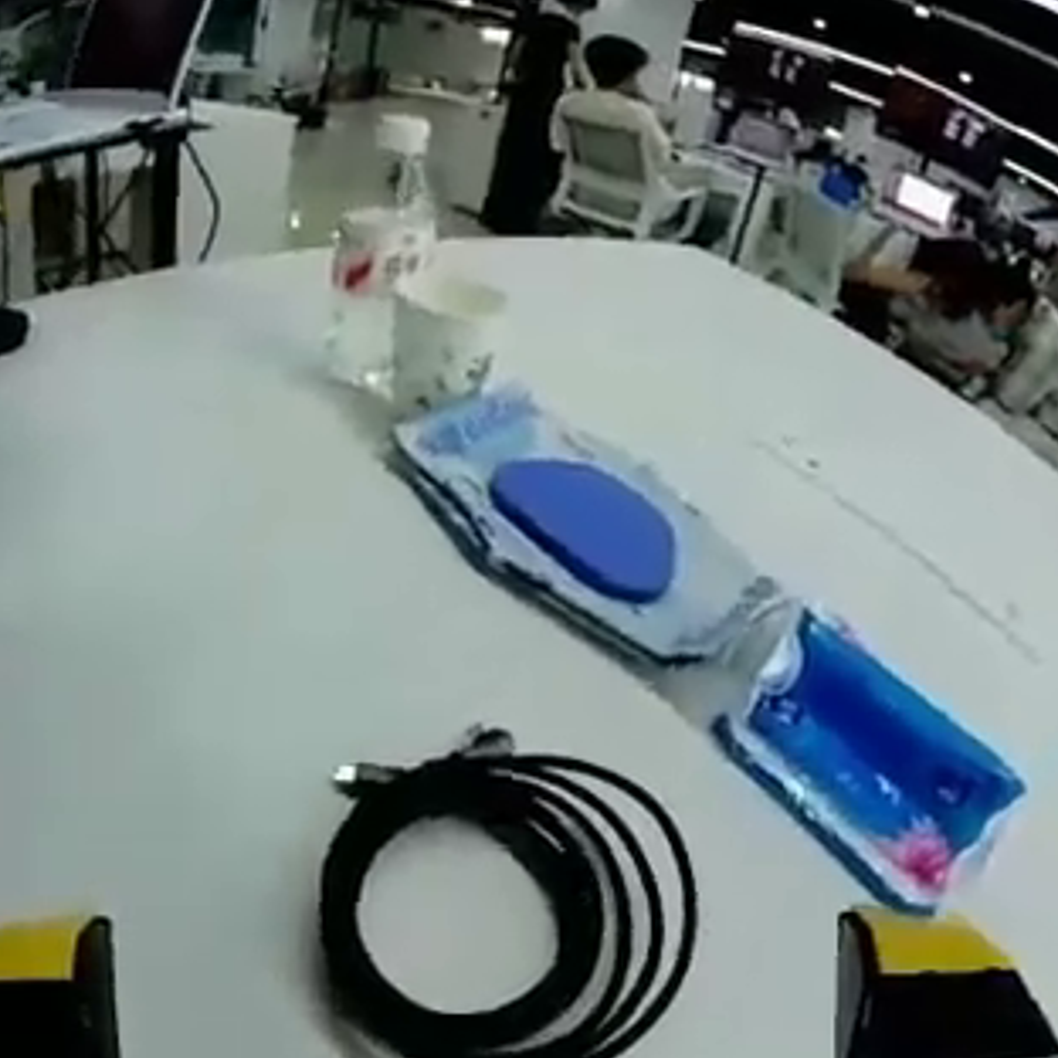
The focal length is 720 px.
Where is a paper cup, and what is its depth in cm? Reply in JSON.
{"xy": [445, 310], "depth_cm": 40.2}
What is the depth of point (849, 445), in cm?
56.8
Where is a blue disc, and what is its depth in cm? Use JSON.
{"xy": [581, 513], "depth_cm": 36.8}
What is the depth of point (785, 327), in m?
0.822
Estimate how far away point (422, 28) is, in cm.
432.2
